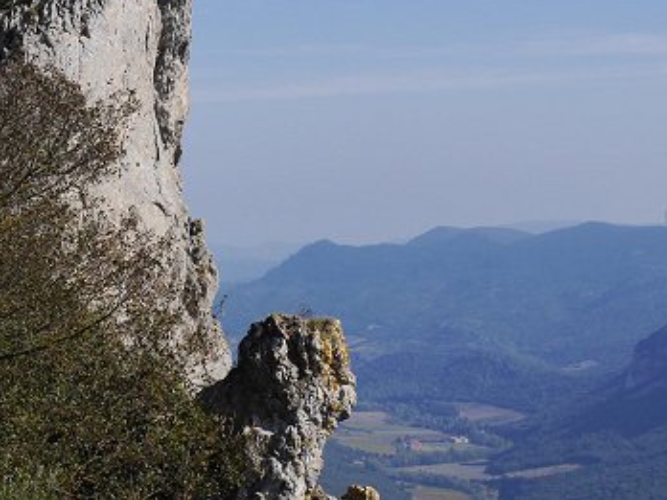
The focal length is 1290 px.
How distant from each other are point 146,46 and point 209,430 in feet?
61.7

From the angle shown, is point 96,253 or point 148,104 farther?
point 148,104

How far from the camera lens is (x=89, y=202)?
32243 millimetres

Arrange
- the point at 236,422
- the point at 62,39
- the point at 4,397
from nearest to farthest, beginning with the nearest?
the point at 4,397
the point at 236,422
the point at 62,39

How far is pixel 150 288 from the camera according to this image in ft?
92.7

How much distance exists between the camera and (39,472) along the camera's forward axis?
67.7ft

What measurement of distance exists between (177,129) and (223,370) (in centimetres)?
1216

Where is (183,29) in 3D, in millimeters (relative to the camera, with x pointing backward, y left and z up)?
(-44395, 5234, 7691)

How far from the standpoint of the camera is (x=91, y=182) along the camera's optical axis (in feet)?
98.6

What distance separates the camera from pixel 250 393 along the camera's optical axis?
26.9 meters

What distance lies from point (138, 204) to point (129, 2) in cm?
728

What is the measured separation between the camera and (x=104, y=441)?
24153mm

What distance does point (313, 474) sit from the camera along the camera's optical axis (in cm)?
2742

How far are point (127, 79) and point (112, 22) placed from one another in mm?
1882

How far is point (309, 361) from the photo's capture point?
27.2 m

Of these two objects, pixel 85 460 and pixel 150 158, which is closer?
pixel 85 460

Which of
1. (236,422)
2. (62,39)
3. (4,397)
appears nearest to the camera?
(4,397)

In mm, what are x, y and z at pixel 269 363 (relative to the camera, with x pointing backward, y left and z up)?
(-26898, 1343, -2343)

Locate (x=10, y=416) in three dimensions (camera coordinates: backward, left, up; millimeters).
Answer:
(-22635, 5729, -2973)

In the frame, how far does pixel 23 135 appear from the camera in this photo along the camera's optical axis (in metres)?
27.5

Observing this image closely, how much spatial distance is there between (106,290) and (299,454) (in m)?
5.36

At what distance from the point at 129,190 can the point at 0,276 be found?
12796 millimetres
